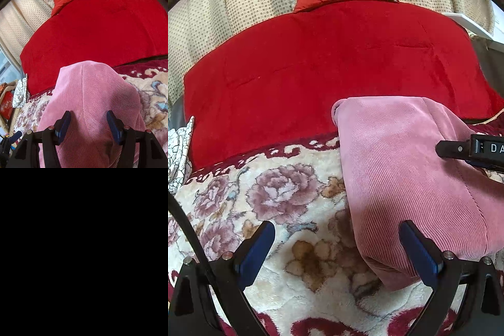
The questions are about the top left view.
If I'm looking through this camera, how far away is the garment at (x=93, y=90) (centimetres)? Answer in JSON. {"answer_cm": 12.5}
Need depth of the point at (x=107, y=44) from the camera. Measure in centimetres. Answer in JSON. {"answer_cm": 30.6}
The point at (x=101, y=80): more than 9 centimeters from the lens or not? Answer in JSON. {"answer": true}
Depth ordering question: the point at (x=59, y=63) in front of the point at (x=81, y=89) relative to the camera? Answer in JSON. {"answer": false}
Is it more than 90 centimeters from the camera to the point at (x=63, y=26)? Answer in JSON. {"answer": false}
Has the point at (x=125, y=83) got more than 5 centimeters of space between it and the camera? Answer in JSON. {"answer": true}
